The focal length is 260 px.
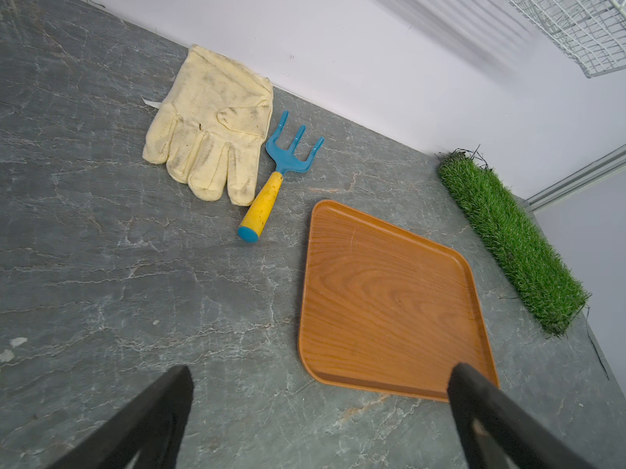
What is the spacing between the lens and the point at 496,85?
0.503 m

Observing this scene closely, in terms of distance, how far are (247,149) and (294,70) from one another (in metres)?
0.216

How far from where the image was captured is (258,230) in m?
0.294

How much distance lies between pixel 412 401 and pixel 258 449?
0.604 feet

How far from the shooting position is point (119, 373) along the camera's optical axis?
209mm

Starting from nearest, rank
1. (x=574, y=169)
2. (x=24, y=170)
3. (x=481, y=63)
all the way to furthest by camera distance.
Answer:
1. (x=24, y=170)
2. (x=481, y=63)
3. (x=574, y=169)

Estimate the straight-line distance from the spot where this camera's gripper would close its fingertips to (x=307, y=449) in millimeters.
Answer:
199

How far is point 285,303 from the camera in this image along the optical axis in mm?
294

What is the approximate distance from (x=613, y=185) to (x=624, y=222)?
0.096 meters

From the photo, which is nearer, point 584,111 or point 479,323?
point 479,323

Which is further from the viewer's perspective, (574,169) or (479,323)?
(574,169)

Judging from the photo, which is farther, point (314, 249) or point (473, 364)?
point (473, 364)

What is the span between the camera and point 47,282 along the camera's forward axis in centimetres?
21.4

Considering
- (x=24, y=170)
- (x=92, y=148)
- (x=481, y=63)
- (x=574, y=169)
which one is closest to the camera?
(x=24, y=170)

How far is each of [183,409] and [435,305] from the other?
1.243 ft

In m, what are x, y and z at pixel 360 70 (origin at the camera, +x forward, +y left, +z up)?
(0.477, -0.087, 0.280)

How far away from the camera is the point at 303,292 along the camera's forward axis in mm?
295

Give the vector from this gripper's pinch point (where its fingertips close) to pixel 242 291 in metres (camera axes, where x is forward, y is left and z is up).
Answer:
(0.183, 0.075, -0.007)

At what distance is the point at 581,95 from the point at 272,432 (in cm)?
77.3

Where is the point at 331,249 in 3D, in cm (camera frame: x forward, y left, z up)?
(35.1, -2.5, -1.9)

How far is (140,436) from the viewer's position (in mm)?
70

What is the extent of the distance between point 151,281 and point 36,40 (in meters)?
0.308

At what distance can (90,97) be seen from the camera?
30.0 centimetres

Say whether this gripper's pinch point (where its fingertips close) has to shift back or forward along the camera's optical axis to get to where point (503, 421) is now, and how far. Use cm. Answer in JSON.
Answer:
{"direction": "back", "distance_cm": 2.7}

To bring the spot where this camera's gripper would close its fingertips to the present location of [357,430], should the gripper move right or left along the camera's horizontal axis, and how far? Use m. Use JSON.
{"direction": "right", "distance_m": 0.044}

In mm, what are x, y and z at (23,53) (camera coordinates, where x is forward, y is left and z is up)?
(290, 319, 187)

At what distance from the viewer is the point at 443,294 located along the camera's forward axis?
1.347 feet
